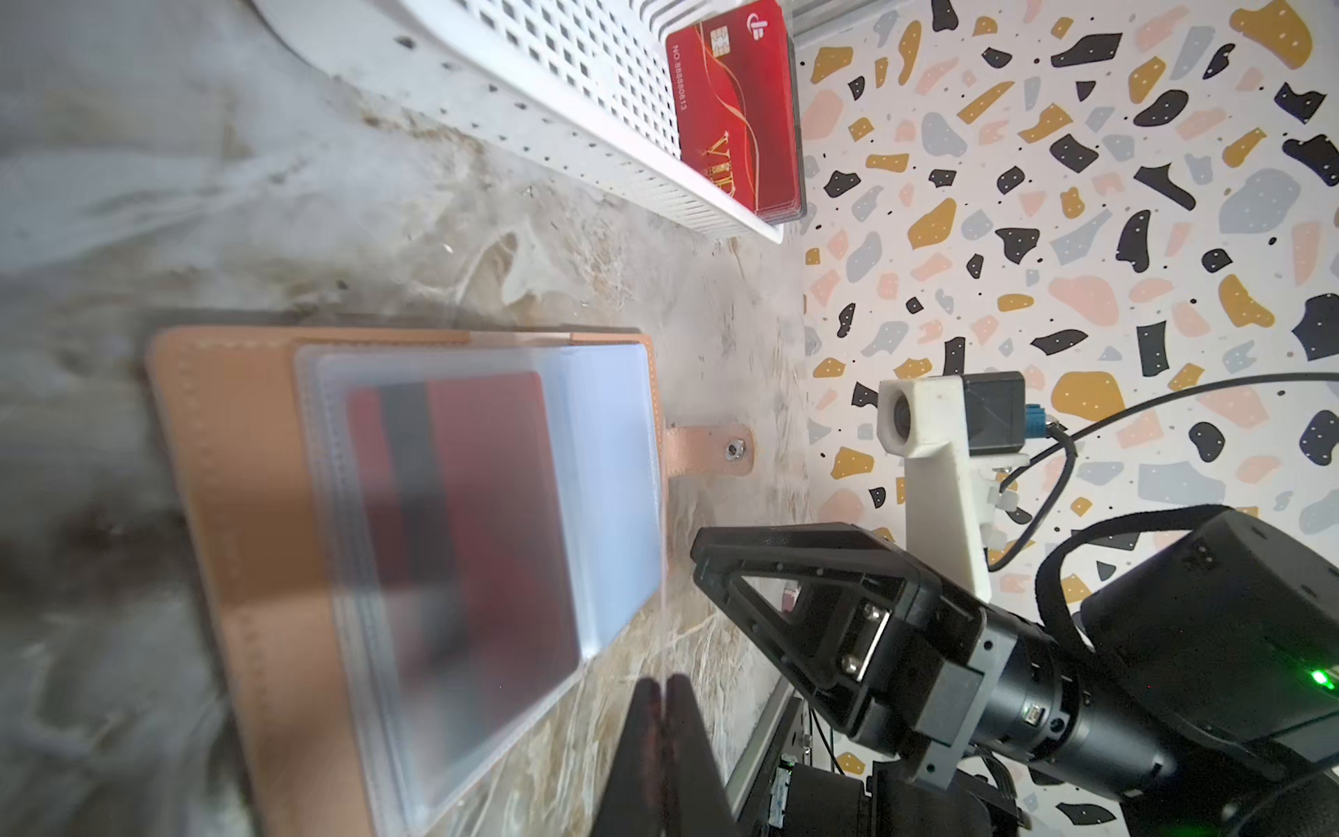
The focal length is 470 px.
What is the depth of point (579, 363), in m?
0.153
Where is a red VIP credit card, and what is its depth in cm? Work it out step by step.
Location: (732, 62)
Opposite edges: (678, 123), (795, 108)
Apparent size = sqrt((795 - 678)^2 + (123 - 108)^2) = 118 px
Actual size: about 5.8 cm
Depth = focal length * actual size / apparent size = 470 * 5.8 / 118 = 23.1 cm
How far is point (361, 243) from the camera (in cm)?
10.1
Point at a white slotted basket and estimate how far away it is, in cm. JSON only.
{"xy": [546, 77], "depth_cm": 9.4}
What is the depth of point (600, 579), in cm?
15.9
